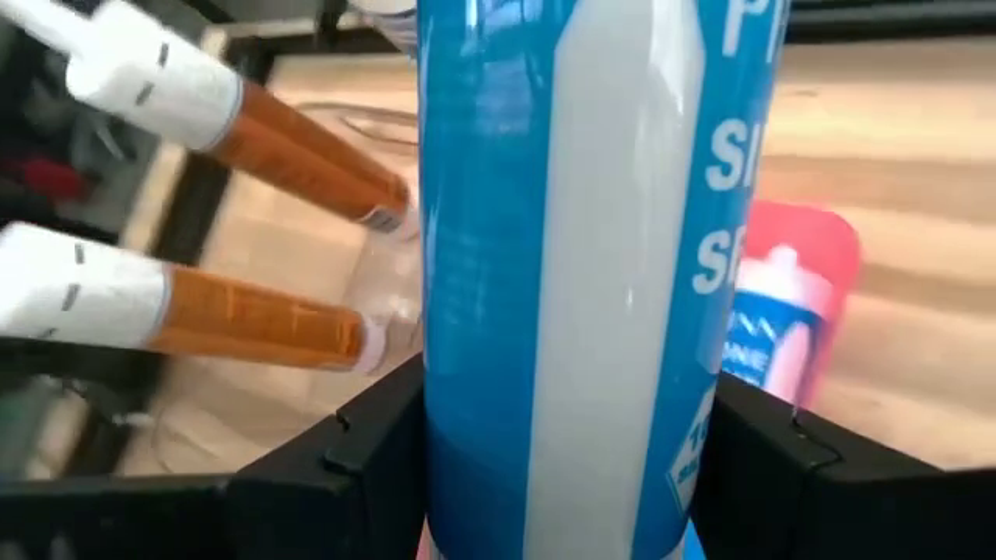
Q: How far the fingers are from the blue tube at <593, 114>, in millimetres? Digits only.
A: 64
